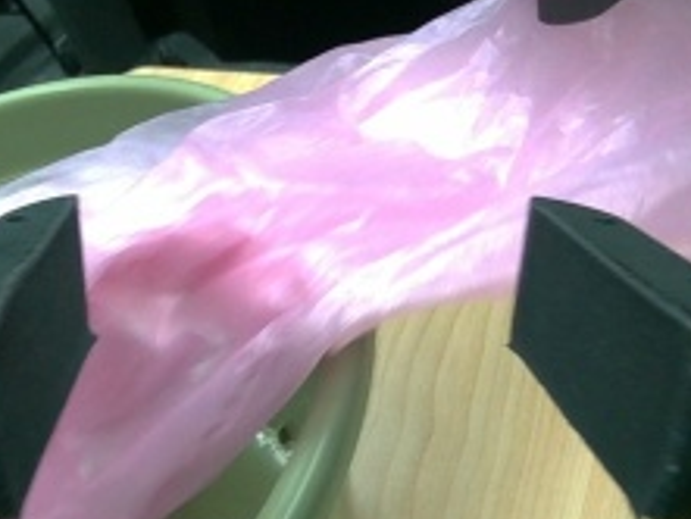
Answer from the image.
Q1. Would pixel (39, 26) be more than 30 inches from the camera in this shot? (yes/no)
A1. yes

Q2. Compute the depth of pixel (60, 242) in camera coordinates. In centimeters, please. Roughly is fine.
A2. The depth is 9 centimeters.

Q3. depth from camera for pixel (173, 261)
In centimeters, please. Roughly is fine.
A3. Somewhere near 13 centimeters.

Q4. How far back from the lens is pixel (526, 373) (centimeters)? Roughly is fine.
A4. Looks like 36 centimeters.

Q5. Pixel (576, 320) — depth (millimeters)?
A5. About 94 millimeters from the camera.

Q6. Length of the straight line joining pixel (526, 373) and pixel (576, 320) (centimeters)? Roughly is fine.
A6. 27 centimeters

